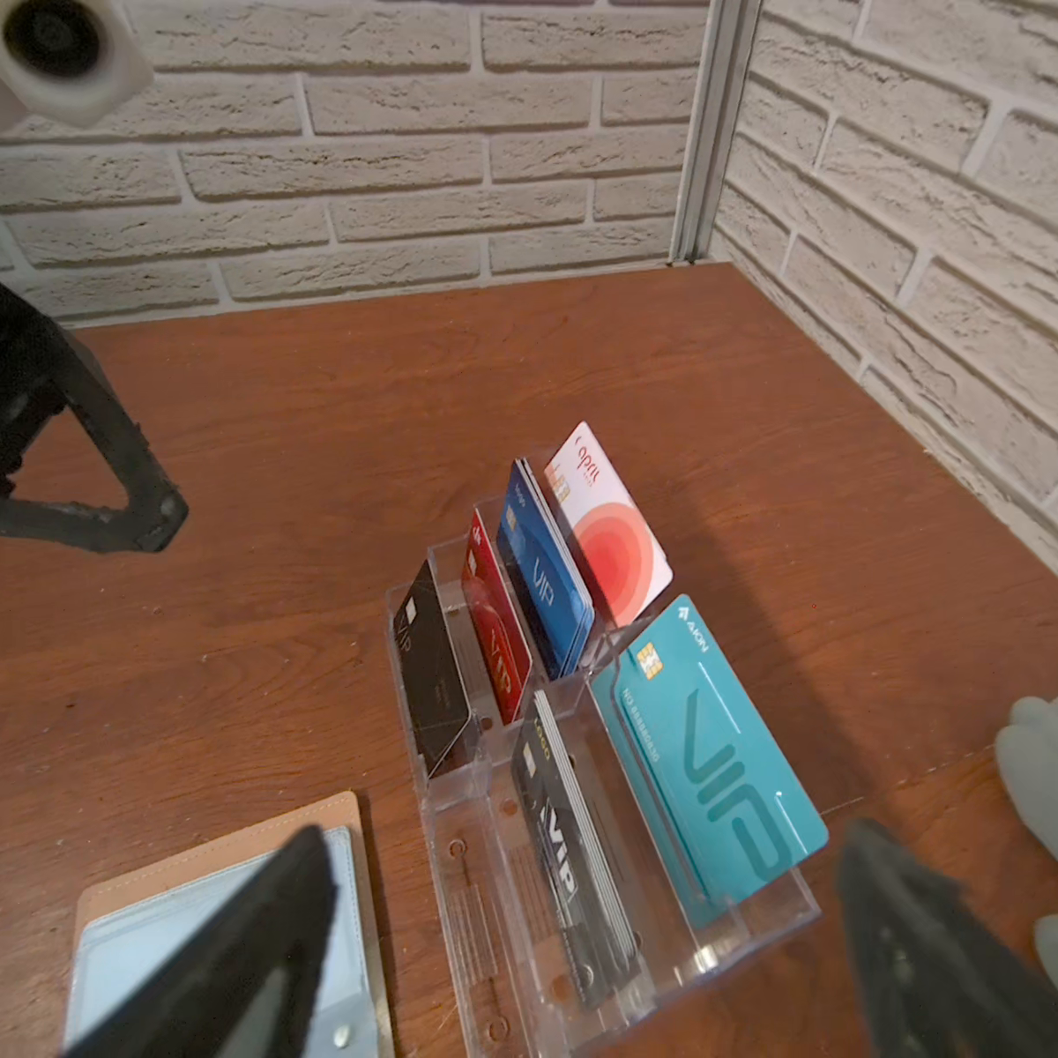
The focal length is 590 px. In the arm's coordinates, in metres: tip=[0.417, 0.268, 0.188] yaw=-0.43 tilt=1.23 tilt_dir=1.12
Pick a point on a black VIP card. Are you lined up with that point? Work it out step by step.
Black VIP card: at (598, 938)
Where the gripper would land if it went straight down: (550, 1008)
Gap right in the picture ≈ 0.014 m
Gap up in the picture ≈ 0.011 m
Picture right, in the arm's axes = (cos(yaw), sin(yaw)) = (cos(-0.43), sin(-0.43)) = (0.909, -0.417)
Picture up, in the arm's axes = (-sin(yaw), cos(yaw)) = (0.417, 0.909)
Move = gap right × picture right + gap up × picture up = 0.014 × (0.909, -0.417) + 0.011 × (0.417, 0.909) = (0.017, 0.004) m
New position = tip + move = (0.417, 0.268) + (0.017, 0.004) = (0.434, 0.272) m
Length of the move = √(0.017² + 0.004²) = 0.017 m
Lined up (within 0.02 m)? 0.017 < 0.02, so yes
